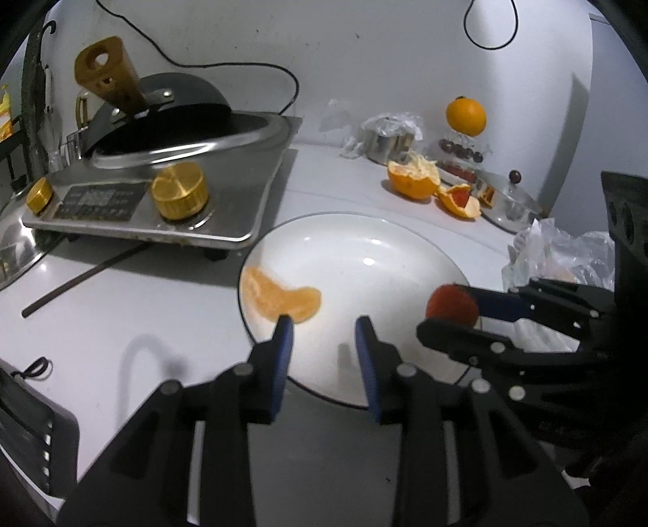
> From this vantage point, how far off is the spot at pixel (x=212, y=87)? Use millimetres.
Around 327 millimeters
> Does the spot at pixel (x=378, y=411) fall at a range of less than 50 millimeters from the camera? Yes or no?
No
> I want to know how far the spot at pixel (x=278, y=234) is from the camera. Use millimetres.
Around 203 millimeters
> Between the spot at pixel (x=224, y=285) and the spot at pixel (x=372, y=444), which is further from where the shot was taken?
The spot at pixel (x=224, y=285)
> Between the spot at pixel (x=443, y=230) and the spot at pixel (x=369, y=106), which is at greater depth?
The spot at pixel (x=369, y=106)
